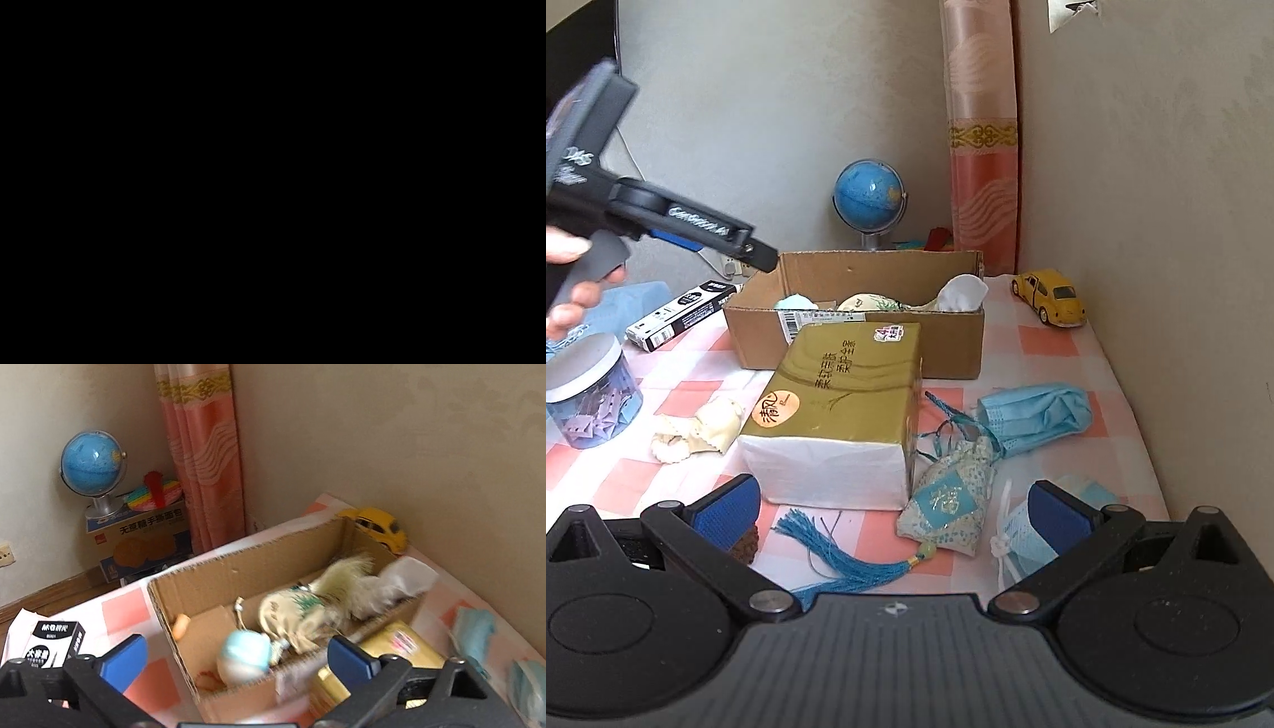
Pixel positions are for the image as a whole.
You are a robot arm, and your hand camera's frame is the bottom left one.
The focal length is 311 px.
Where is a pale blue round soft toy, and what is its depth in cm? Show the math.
Pixel: (245, 656)
Edge pixels: (219, 654), (269, 665)
Size in the image = sqrt((269 - 219)^2 + (665 - 654)^2) = 51 px
Physical size: about 4.1 cm
Depth = focal length * physical size / size in the image = 311 * 4.1 / 51 = 25.0 cm
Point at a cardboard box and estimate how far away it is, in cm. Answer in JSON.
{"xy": [200, 577], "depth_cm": 30.2}
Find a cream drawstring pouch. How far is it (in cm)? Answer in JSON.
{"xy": [291, 614], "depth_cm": 29.2}
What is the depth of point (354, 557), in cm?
33.0
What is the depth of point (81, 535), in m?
1.10
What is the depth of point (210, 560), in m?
0.30
